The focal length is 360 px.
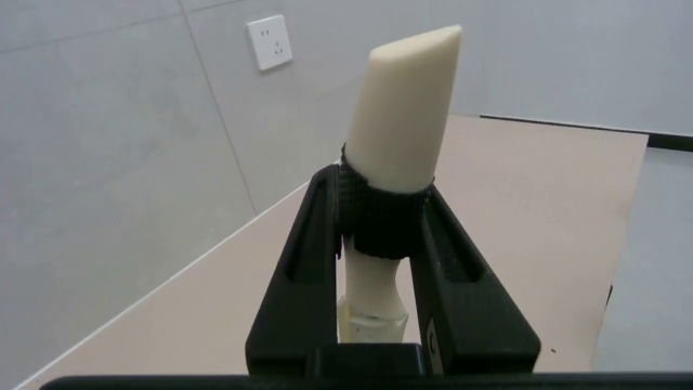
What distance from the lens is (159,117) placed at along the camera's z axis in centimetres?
54.5

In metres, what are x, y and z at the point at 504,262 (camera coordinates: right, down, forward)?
(0.252, 0.097, 0.552)

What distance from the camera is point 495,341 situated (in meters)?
0.06

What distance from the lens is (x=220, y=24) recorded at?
571mm

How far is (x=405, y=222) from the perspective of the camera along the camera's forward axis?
0.09 m

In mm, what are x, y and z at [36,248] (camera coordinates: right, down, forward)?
(-400, 62, 458)

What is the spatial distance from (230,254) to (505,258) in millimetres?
476

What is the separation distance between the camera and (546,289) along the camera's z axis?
0.50m

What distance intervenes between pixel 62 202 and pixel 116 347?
220 mm

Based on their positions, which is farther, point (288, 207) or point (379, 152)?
point (288, 207)

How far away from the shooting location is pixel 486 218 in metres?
0.65

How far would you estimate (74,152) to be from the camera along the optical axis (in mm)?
468

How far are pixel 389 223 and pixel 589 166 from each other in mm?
847

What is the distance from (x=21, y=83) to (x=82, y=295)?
291mm

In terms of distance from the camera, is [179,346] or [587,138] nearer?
[179,346]

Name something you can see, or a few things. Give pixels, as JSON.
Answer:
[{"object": "cream-white utensil handle", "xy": [406, 108]}]

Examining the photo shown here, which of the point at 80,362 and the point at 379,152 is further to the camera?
the point at 80,362

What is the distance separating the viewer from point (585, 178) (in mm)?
717
